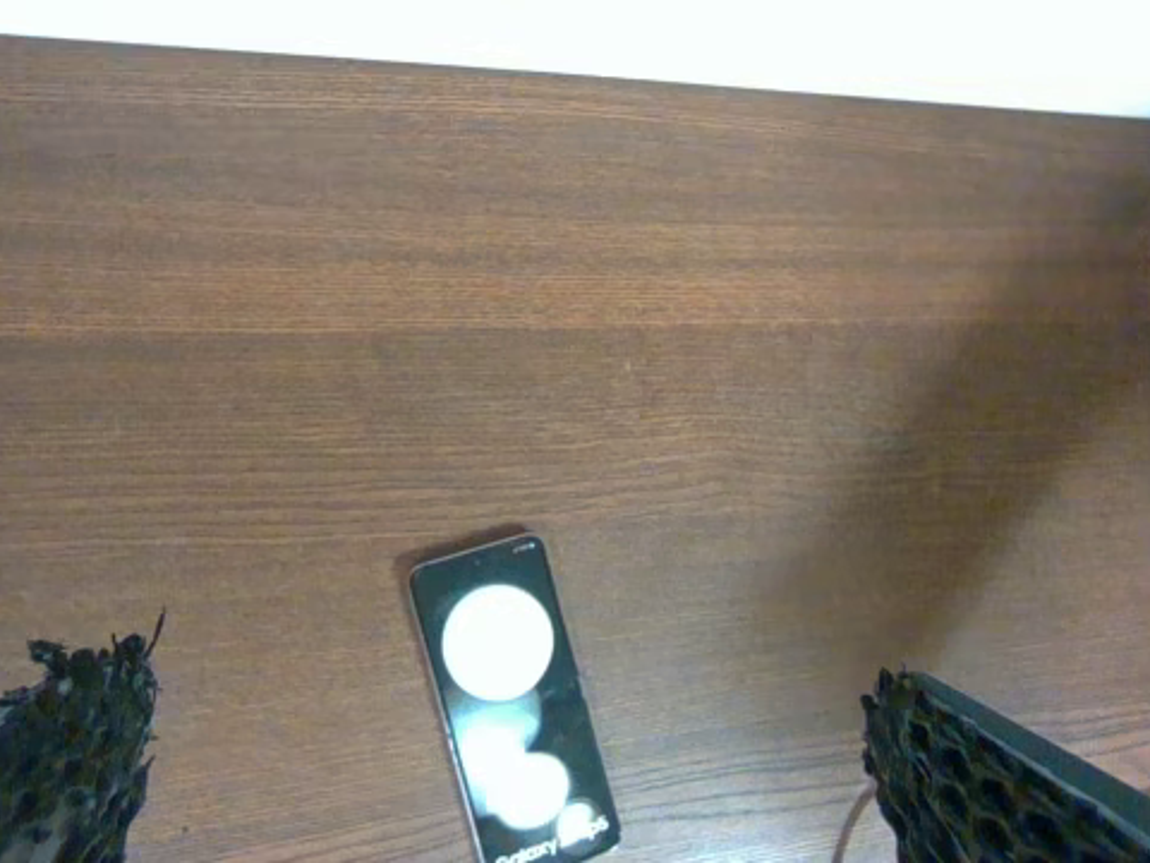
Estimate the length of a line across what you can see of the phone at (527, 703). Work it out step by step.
Physical span: about 7.0 cm
Edge pixels: (446, 726), (580, 690)
Span in pixels = sqrt((580 - 446)^2 + (726 - 690)^2) = 139 px
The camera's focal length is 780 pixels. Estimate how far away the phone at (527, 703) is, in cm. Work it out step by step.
Distance = focal length * physical span / span in pixels = 780 * 7.0 / 139 = 39.3 cm
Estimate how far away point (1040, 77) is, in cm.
48.9
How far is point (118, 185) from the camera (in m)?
0.38
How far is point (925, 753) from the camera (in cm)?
8.7
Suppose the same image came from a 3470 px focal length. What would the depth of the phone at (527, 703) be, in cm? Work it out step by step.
Distance = focal length * physical span / span in pixels = 3470 * 7.0 / 139 = 174.7 cm
